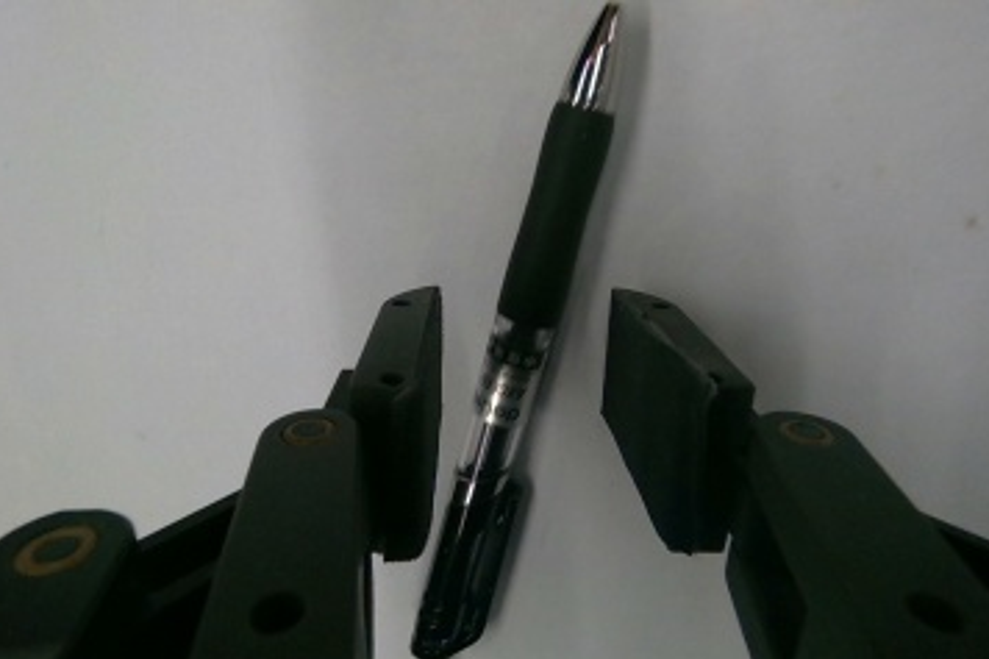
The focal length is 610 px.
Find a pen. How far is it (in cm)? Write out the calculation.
Pixel: (479, 513)
Edges: (491, 326), (551, 342)
Size in pixels = √((551 − 491)² + (342 − 326)²) = 62 px
Physical size ≈ 1.2 cm
Depth = focal length × physical size ÷ size in pixels = 610 × 1.2 ÷ 62 = 11.8 cm
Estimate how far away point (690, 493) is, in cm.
7.6
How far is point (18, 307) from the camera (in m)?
0.183
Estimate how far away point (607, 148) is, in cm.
10.4
